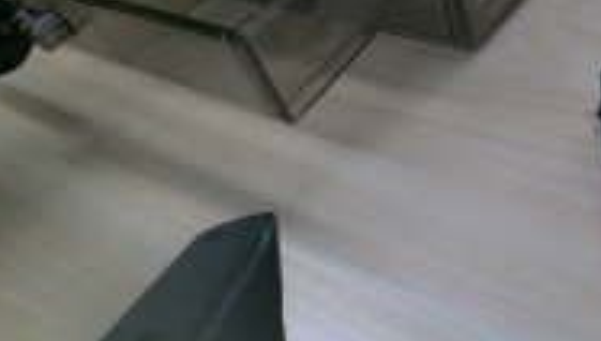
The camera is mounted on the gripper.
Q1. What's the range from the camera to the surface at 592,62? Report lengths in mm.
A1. about 217 mm

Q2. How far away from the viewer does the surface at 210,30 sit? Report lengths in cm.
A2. about 18.3 cm

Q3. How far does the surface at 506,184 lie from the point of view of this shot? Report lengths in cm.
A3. about 19.5 cm

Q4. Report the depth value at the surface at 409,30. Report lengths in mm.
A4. about 257 mm

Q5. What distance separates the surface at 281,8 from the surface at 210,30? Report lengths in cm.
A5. about 1.9 cm

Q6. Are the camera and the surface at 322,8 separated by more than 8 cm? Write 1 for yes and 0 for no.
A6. 1

